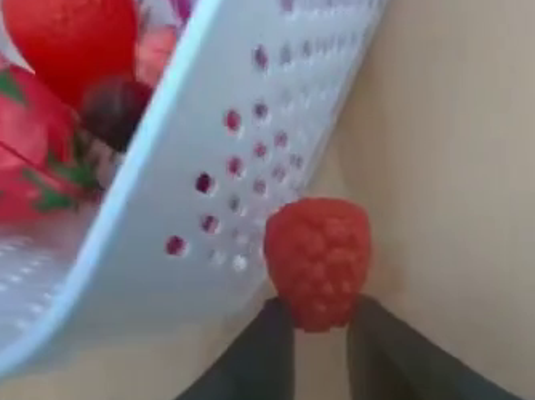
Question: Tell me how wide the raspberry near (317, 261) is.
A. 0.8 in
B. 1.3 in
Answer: A

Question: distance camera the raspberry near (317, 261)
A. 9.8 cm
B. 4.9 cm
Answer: A

